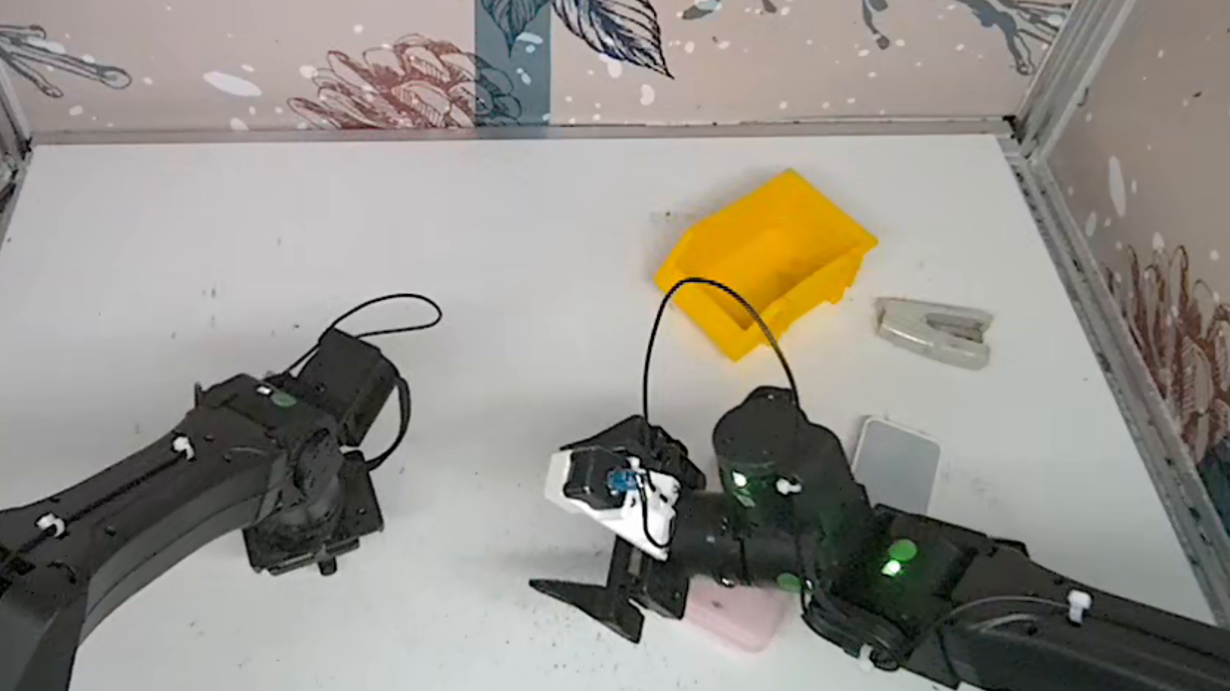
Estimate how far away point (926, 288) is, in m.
1.107
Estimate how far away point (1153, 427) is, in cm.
104.6
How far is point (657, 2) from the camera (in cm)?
116.2
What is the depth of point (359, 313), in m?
0.763
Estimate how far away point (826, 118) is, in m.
1.278
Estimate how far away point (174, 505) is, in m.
0.546
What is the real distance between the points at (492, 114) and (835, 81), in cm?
39.4
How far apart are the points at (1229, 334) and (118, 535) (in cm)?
96.5
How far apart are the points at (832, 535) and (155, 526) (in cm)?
37.4
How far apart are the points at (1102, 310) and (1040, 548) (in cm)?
35.5
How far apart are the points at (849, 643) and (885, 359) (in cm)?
49.8
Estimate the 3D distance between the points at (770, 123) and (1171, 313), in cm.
45.1
